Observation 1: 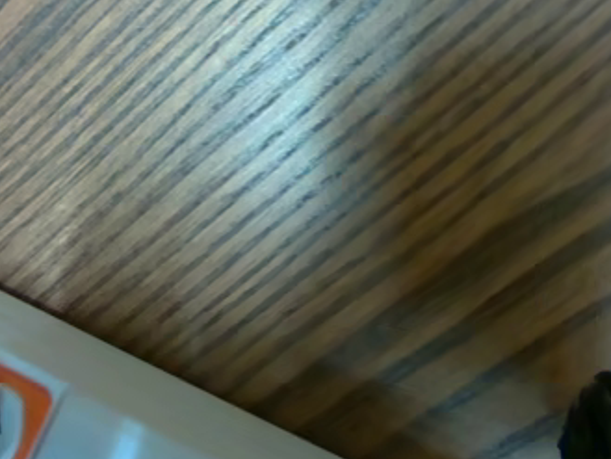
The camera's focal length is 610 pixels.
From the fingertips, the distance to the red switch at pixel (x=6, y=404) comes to 0.048 m.
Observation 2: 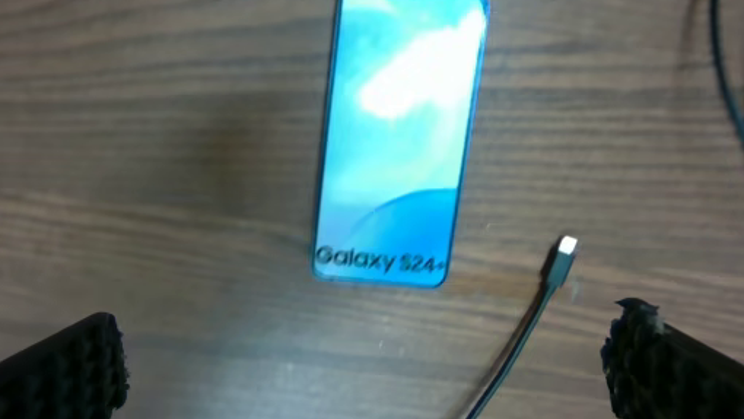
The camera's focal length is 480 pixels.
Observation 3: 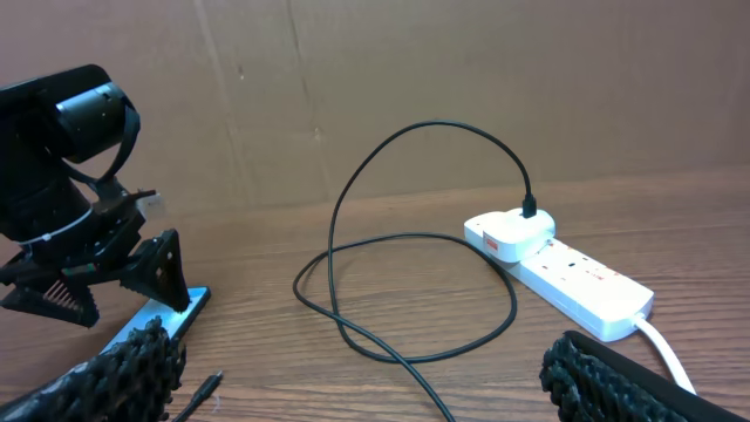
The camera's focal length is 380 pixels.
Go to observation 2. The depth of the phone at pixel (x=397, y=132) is 0.246 m.
